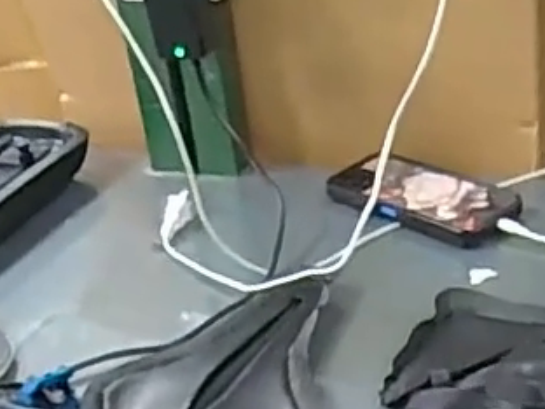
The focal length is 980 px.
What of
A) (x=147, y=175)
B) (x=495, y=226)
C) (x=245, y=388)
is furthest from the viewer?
(x=147, y=175)

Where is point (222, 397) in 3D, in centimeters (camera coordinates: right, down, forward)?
(-3.1, 12.4, 62.7)

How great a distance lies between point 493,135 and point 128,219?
1.119 ft

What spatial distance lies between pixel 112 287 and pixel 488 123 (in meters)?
0.35

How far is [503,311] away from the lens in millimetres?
664

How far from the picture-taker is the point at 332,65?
0.91 meters

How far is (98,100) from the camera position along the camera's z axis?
3.543 ft

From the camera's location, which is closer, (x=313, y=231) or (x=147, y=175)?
(x=313, y=231)

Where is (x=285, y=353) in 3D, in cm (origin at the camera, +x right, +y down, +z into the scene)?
(0.9, 10.2, 66.4)

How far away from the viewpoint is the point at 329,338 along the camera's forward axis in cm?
68.2

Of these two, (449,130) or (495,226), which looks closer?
(495,226)

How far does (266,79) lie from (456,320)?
1.184 ft

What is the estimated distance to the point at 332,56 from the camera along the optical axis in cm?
90.4

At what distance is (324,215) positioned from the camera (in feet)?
2.81

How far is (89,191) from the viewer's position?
3.233ft

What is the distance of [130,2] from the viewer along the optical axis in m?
0.85

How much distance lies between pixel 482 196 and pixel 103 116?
458mm

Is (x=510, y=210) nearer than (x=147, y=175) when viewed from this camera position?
Yes

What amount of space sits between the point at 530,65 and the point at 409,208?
0.521ft

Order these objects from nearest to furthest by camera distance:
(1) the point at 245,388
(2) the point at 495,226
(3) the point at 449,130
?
1. (1) the point at 245,388
2. (2) the point at 495,226
3. (3) the point at 449,130

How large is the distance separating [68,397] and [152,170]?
1.165 ft

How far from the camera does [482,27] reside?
0.80 meters

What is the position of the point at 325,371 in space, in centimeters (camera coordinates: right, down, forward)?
(3.5, 11.1, 64.3)
